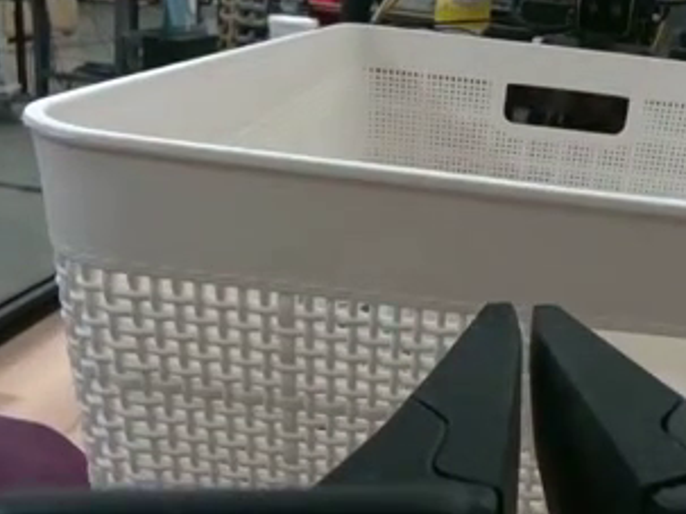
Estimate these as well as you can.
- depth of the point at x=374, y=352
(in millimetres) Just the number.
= 165
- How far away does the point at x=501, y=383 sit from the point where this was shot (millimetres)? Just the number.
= 77
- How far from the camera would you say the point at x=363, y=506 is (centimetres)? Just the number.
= 3.6
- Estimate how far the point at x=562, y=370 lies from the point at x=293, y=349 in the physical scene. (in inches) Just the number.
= 3.8
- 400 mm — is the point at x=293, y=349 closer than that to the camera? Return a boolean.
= True
